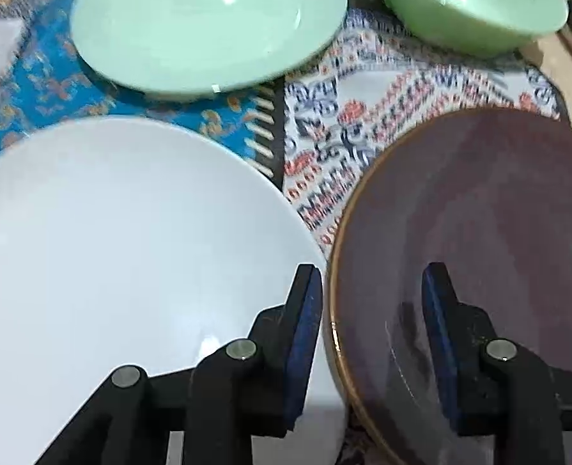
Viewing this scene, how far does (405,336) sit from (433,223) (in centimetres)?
4.6

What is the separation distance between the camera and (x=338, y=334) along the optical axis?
126mm

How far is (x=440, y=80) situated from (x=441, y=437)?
0.171 meters

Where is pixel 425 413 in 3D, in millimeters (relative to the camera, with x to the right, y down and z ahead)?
(43, 62, 116)

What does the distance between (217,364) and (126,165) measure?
0.388 feet

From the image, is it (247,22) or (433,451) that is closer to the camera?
(433,451)

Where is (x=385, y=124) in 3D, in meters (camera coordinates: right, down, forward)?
(0.047, -0.052, 0.180)

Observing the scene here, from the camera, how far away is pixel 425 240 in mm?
143

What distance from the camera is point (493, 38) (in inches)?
6.84

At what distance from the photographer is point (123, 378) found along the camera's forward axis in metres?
0.077

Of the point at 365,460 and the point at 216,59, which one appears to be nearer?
the point at 365,460

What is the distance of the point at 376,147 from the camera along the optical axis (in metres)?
0.175

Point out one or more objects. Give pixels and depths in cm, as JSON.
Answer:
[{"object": "green plate", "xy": [209, 11], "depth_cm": 22.3}, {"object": "purple plate", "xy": [508, 275], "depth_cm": 14.1}, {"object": "white plate", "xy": [107, 275], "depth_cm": 15.6}]

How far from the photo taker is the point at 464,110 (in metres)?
0.159

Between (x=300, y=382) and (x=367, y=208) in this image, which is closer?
(x=300, y=382)

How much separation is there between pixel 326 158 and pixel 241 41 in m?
0.096

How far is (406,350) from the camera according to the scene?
0.126 metres

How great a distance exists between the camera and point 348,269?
0.136 metres
